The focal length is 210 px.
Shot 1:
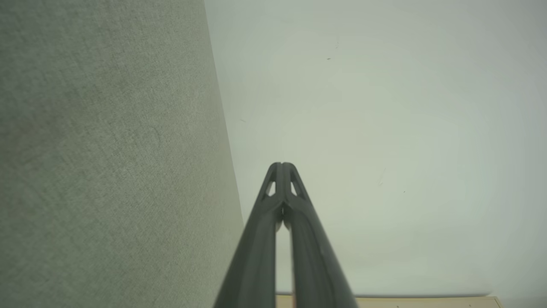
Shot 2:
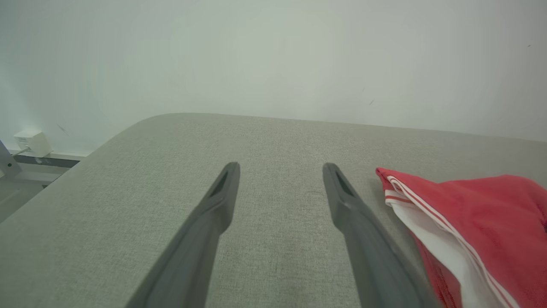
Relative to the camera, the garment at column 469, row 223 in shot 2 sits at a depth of 190 mm.
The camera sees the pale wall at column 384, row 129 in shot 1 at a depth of 568 mm.
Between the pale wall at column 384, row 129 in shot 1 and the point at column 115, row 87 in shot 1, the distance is 595 mm.
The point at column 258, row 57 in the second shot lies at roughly 558 mm from the camera.
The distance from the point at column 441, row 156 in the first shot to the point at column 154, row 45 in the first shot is 725 mm.
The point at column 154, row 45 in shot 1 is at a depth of 196 mm.
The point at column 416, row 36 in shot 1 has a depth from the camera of 459 mm.
